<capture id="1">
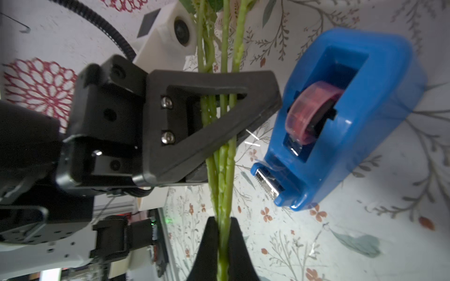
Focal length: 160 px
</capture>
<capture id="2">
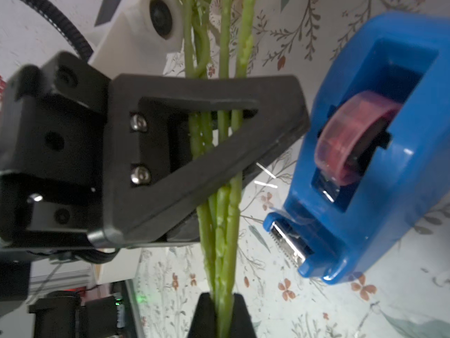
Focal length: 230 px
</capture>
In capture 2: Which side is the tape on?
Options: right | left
right
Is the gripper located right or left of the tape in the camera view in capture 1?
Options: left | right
left
